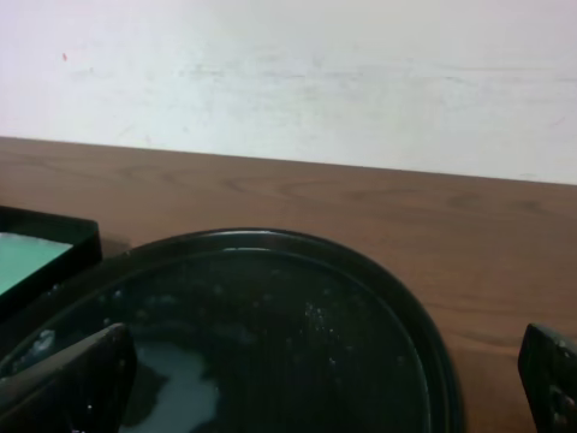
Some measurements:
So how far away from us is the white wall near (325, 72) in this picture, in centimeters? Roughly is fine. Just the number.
57
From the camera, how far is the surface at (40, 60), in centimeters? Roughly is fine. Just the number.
77
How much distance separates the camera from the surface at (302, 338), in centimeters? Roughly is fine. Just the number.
31
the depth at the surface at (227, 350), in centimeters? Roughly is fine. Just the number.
31
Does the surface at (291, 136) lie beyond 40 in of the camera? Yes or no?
no
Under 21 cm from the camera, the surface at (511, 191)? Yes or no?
no
